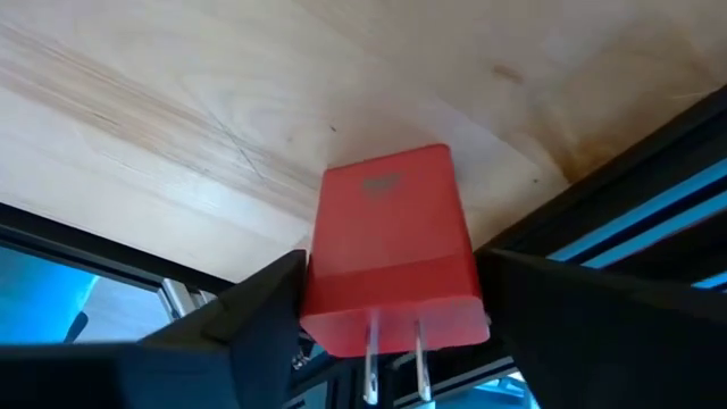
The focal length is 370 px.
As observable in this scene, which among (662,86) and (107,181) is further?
(107,181)

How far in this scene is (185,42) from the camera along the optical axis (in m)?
0.099

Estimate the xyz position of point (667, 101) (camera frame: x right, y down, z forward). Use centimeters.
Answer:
(8.7, -2.8, 10.3)

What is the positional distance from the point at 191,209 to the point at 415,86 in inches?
4.04

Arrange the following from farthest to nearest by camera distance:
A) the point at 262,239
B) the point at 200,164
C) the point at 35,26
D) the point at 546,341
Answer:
the point at 262,239, the point at 200,164, the point at 35,26, the point at 546,341

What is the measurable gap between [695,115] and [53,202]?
227mm

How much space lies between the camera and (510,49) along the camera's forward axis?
0.313 feet

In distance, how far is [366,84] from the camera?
0.105m

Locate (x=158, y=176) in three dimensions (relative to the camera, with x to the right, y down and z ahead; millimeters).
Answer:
(-76, -9, 137)

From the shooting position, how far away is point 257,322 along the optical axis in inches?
2.72

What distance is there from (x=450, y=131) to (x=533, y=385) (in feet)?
0.237

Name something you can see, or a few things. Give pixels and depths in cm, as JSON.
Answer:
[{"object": "red plug block", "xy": [391, 216], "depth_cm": 10.5}]

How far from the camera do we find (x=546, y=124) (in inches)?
4.37

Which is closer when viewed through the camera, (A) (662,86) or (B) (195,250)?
(A) (662,86)

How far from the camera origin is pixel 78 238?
164 mm

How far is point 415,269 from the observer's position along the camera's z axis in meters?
0.092

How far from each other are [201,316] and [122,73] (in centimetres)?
8.2

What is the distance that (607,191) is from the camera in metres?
0.119
